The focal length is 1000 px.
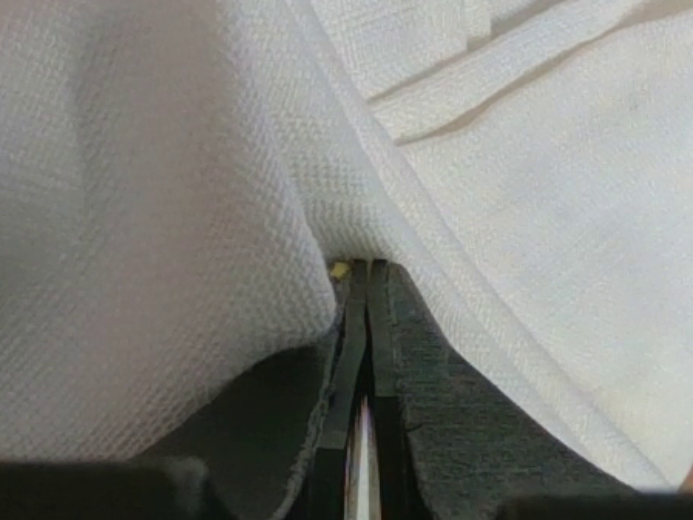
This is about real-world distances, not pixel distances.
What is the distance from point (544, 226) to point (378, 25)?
0.058 metres

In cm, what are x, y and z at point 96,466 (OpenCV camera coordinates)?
(-0.8, 0.7, 3.5)

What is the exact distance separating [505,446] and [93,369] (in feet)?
0.179

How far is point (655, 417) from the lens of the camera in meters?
0.231

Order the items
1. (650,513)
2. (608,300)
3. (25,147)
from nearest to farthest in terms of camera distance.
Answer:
(650,513) → (25,147) → (608,300)

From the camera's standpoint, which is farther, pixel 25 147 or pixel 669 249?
pixel 669 249

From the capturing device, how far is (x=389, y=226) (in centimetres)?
14.4

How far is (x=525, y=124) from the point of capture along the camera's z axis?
0.563 ft

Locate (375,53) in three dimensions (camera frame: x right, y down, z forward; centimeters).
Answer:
(0.4, -3.1, 14.6)

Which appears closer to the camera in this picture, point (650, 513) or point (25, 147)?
point (650, 513)

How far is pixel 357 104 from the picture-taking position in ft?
0.467

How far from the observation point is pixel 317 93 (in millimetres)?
128

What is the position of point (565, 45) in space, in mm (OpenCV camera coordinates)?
(39, -38, 173)

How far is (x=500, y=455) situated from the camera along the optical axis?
81 millimetres

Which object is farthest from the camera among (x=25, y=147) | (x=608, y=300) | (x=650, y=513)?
(x=608, y=300)

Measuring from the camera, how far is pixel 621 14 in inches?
7.14

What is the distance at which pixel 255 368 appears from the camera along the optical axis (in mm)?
104

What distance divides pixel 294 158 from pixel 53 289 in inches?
1.32

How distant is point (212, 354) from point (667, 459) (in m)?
0.156

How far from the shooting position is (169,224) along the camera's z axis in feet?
0.374

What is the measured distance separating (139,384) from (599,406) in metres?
0.123

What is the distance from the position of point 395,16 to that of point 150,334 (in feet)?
0.201
